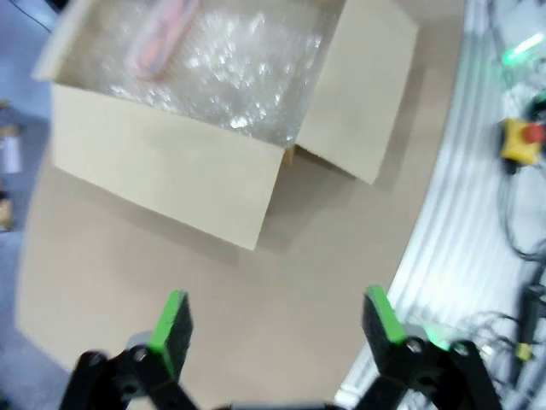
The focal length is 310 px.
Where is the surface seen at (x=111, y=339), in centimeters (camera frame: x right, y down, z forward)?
(-26.0, 21.0, 42.3)

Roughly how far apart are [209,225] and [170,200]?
57 mm

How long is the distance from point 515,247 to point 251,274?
1.841 feet

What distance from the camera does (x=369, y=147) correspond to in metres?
0.338

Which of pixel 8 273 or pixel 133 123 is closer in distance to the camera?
pixel 133 123

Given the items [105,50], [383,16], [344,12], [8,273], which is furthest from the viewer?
[8,273]

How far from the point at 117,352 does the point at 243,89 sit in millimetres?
450

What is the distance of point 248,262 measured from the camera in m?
0.407

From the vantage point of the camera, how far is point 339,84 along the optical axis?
0.990ft

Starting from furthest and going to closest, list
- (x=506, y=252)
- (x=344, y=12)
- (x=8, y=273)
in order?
(x=8, y=273), (x=506, y=252), (x=344, y=12)

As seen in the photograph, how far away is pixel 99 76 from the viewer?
0.407 meters

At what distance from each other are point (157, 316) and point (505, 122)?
740 mm

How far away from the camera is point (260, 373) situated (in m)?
0.404

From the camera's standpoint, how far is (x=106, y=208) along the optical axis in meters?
0.424

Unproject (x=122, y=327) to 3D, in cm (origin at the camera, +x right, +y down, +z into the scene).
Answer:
(-23.5, 18.4, 42.1)

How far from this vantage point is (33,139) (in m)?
1.350

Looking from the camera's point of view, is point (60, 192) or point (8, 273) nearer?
point (60, 192)

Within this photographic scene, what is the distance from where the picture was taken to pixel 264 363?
1.325 feet

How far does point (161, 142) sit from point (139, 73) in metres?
0.155

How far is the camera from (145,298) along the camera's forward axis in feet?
1.373

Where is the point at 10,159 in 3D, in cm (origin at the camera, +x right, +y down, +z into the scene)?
(-155.8, -29.9, 134.8)

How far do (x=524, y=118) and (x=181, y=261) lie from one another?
0.771m
